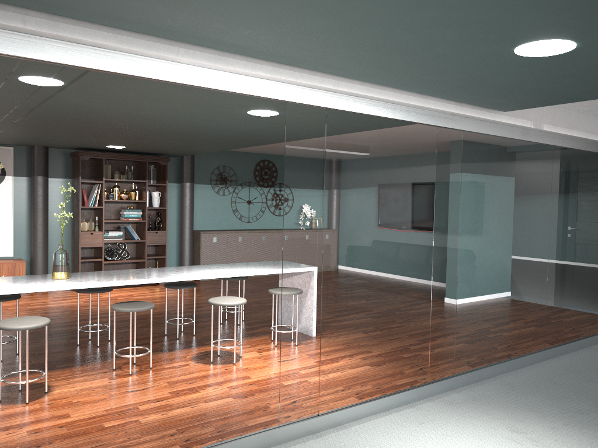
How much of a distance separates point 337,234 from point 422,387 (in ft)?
4.33

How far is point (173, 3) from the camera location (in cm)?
184

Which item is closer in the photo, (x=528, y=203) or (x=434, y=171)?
(x=434, y=171)

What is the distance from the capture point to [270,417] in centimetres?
321

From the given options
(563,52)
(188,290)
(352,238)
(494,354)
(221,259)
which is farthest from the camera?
(221,259)

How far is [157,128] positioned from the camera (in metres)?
5.12

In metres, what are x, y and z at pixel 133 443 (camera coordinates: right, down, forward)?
(-0.90, 1.20, 2.82)

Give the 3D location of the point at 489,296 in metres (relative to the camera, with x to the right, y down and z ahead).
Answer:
(1.48, 0.56, 4.01)

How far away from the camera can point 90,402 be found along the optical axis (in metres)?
3.38

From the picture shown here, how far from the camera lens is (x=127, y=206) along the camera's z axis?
25.8ft

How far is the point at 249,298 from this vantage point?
7074 mm

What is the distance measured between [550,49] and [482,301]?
2.22m

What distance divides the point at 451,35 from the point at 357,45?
402 mm

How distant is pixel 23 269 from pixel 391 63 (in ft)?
20.5

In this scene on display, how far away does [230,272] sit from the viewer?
4582 millimetres

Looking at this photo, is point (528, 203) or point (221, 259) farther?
point (221, 259)

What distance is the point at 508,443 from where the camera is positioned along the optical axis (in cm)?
293

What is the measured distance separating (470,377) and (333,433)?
4.56 feet

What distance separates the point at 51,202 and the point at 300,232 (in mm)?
5843

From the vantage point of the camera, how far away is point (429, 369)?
3.62 metres

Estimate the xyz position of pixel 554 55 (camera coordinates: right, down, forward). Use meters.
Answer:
(1.16, -0.77, 2.35)

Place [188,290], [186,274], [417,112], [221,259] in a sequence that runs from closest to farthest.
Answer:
[417,112] → [186,274] → [188,290] → [221,259]

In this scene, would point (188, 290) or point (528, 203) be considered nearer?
point (528, 203)
